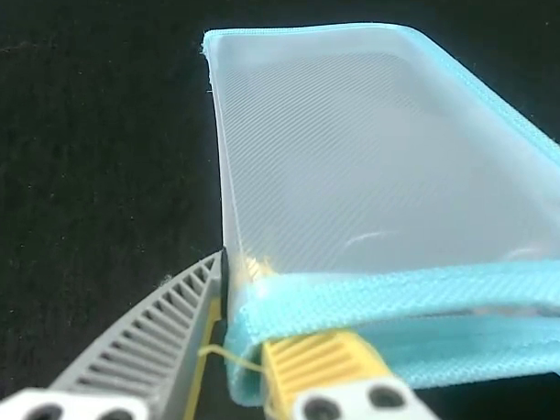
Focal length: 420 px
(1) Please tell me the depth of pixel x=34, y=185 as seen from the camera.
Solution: 247 mm
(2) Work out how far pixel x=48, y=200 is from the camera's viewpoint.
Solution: 244 mm
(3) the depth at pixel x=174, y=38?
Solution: 277 mm
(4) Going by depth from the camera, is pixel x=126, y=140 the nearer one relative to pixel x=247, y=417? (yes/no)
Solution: No
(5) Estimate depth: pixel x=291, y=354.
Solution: 94 mm
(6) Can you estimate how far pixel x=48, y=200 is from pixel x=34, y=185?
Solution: 14 mm
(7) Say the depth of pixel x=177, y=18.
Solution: 281 mm
